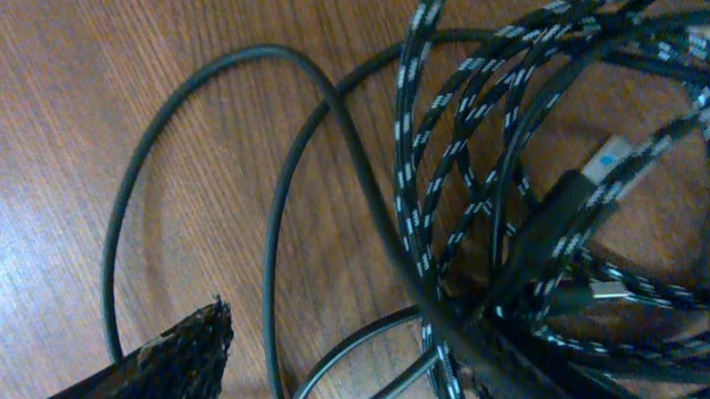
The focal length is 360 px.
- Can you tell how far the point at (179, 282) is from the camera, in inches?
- 5.2 in
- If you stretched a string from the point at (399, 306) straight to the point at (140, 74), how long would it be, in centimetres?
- 12.7 cm
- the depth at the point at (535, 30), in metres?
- 0.101 m
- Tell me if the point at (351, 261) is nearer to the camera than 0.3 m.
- yes
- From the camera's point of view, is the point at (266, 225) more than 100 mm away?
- yes
